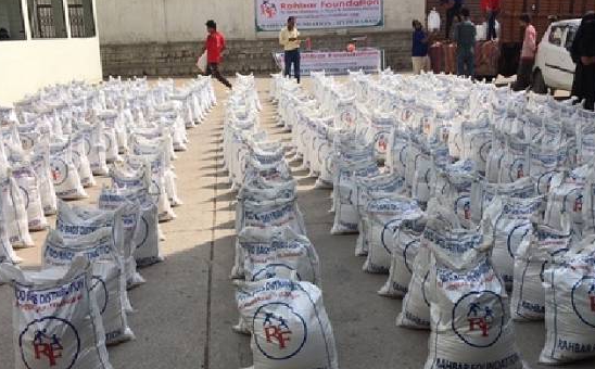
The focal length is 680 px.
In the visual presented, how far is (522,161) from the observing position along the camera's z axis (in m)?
5.49

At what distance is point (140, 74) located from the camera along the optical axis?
21.4 m

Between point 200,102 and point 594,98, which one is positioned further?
point 200,102

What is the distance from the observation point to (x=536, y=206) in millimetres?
3963

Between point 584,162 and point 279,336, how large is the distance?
3531mm

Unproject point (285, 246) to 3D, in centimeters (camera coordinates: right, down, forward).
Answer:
(-7, 33, 362)

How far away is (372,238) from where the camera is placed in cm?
430

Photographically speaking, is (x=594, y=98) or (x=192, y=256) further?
(x=594, y=98)

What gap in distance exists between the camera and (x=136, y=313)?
3.95m

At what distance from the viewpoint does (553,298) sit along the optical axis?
122 inches

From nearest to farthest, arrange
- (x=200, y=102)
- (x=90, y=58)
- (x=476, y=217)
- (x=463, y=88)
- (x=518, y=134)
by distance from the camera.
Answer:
(x=476, y=217)
(x=518, y=134)
(x=463, y=88)
(x=200, y=102)
(x=90, y=58)

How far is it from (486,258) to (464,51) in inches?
434

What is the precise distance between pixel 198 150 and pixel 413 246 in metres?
5.93

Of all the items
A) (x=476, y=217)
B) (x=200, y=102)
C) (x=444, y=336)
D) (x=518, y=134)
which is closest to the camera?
(x=444, y=336)

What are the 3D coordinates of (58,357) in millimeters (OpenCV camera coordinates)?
(-1009, 730, 2899)

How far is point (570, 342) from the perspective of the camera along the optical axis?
3.07 m

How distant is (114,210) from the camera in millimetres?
4288

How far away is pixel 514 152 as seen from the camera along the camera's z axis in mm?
5551

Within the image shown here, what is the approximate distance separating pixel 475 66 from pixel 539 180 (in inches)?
400

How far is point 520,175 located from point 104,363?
3.70m

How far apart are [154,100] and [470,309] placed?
28.6ft

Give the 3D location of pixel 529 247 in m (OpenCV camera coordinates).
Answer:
(1.20, 0.33, 3.49)
